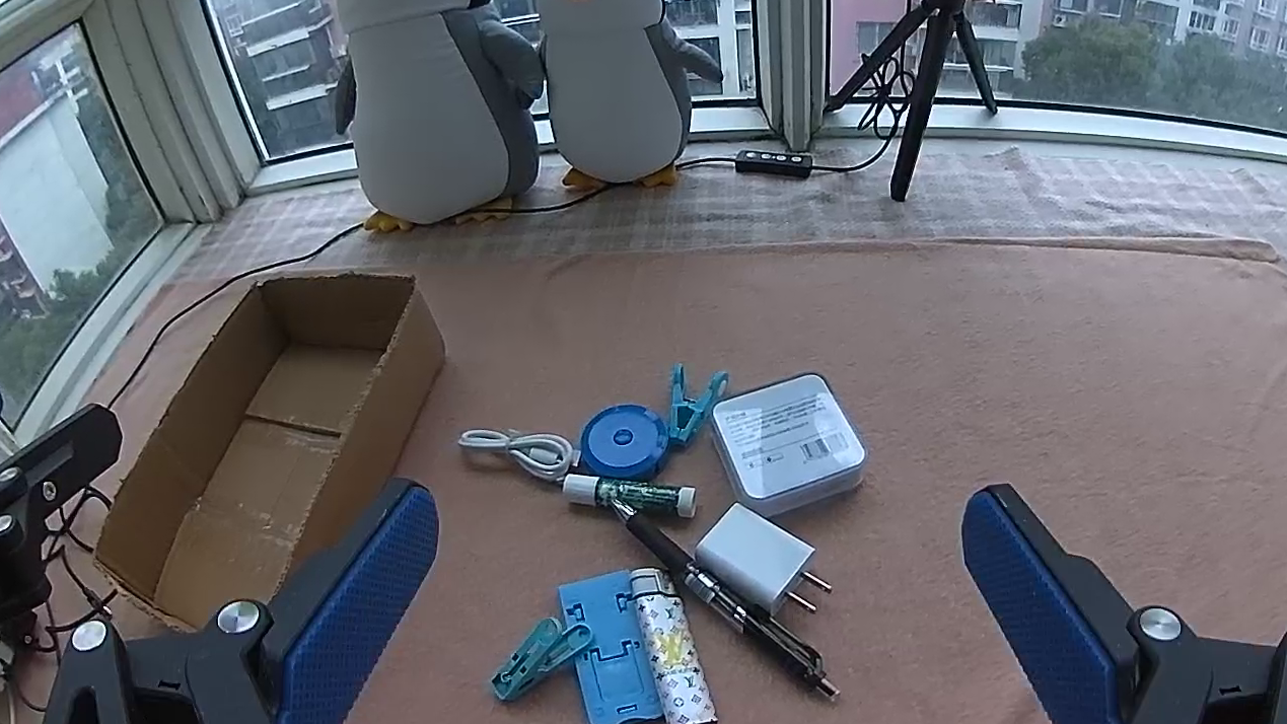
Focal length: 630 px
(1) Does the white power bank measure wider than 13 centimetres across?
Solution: nope
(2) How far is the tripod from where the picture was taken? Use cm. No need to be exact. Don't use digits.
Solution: forty-five centimetres
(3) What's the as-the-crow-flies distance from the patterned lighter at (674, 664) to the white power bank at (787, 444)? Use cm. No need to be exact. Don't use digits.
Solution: twelve centimetres
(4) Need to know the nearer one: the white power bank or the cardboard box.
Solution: the white power bank
